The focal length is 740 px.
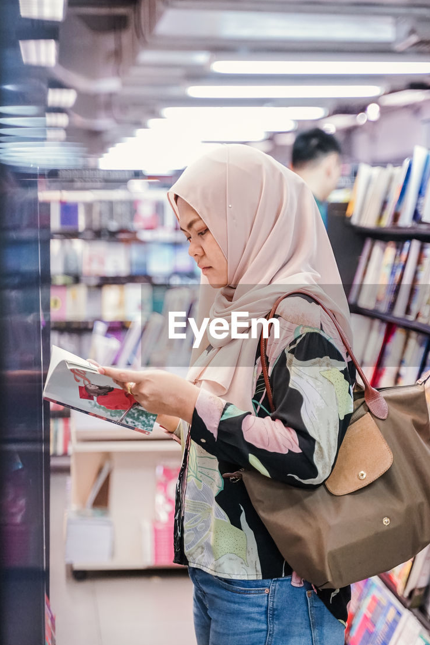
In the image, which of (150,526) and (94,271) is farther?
(94,271)

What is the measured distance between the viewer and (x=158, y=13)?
4.15m

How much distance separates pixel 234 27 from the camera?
4.33 m

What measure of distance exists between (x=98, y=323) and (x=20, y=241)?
15.3ft

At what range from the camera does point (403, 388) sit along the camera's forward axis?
147 centimetres

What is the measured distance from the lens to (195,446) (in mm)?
1426

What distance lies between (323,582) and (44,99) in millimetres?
1285

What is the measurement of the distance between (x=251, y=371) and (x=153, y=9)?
11.7 ft

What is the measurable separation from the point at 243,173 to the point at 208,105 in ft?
16.5

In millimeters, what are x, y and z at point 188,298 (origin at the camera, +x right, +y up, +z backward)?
(-163, 147, -4497)

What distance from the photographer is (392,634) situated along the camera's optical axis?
2.74m

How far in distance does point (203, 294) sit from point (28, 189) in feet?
1.84

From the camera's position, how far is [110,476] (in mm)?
4052

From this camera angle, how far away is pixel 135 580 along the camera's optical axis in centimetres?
393

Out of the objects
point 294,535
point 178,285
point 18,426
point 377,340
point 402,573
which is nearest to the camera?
point 18,426

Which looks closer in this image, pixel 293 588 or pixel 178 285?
pixel 293 588

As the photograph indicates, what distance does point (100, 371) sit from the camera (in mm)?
1306

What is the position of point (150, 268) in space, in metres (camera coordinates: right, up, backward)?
(-0.48, 0.41, -5.56)

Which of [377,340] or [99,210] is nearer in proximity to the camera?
[377,340]

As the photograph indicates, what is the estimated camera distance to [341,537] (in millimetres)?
1269

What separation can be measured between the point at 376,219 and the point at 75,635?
2.32 m

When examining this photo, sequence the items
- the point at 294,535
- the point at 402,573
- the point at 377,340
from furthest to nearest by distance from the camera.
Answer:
1. the point at 377,340
2. the point at 402,573
3. the point at 294,535

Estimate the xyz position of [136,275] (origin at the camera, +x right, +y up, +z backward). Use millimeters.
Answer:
(-600, 362, -5611)
